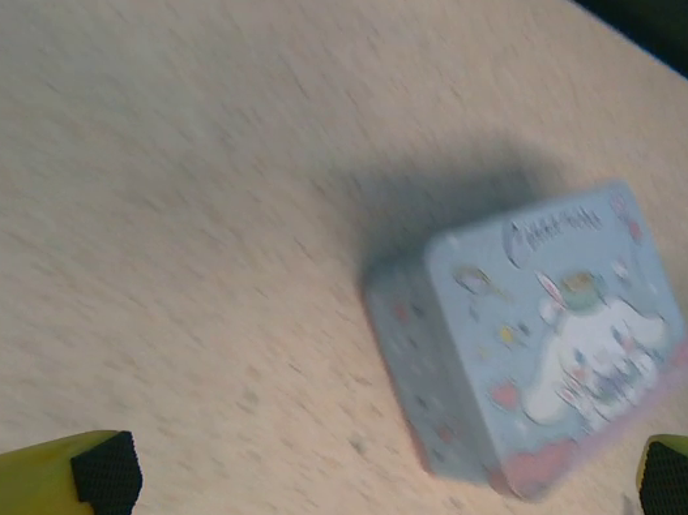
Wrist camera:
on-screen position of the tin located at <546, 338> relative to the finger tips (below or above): above
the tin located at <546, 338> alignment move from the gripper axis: right: 8.1 centimetres; down: 7.2 centimetres
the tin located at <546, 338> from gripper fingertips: 18.2 centimetres
